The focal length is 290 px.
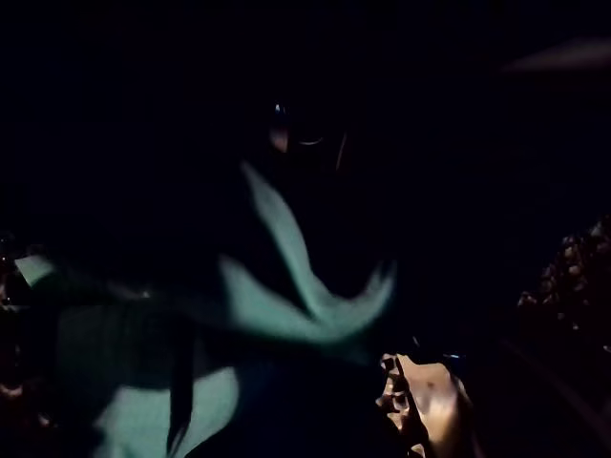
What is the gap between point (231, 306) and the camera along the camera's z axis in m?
0.07

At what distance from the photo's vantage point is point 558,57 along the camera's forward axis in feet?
0.28

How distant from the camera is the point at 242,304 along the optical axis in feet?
0.25

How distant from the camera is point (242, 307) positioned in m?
0.07

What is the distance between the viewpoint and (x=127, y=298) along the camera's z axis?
0.07 metres

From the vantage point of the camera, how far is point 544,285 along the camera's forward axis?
7.6cm

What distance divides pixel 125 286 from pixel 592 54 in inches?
5.68

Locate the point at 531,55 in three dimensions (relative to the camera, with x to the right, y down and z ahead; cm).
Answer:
(6.8, -5.6, 8.8)

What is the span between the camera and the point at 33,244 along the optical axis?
5.9 centimetres

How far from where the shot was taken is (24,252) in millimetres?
57

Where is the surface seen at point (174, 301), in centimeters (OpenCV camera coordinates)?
(-3.3, 1.5, 6.9)
